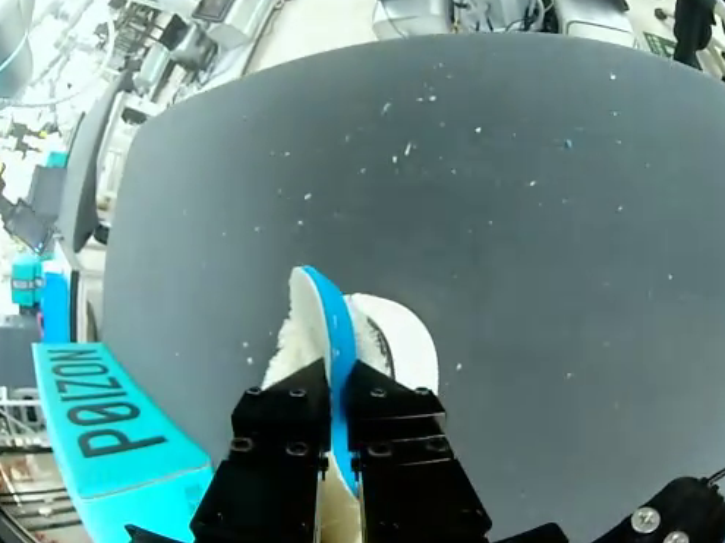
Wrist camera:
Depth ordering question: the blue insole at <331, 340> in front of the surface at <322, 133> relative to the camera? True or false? True
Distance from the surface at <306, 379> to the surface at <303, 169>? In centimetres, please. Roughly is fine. 16 centimetres
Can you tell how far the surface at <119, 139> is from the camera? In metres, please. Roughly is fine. 2.17 metres
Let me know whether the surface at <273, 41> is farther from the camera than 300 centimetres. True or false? False
